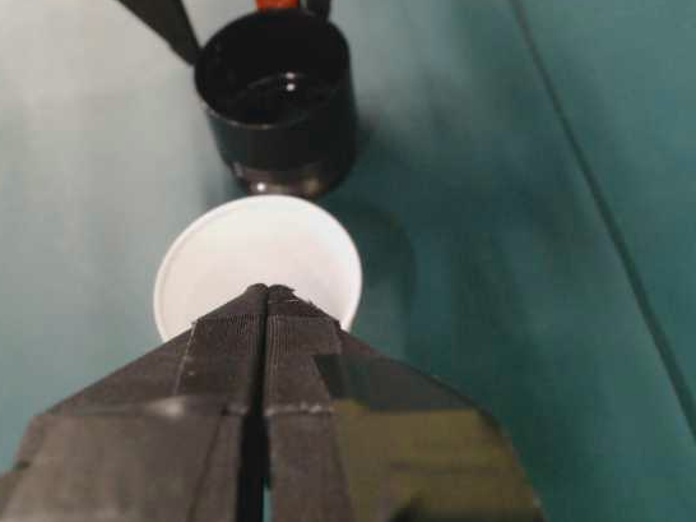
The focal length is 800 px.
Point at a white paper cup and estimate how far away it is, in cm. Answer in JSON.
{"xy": [269, 240], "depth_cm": 32.8}
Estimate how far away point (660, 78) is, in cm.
40.5
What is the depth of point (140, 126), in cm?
44.1
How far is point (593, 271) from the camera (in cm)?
35.8
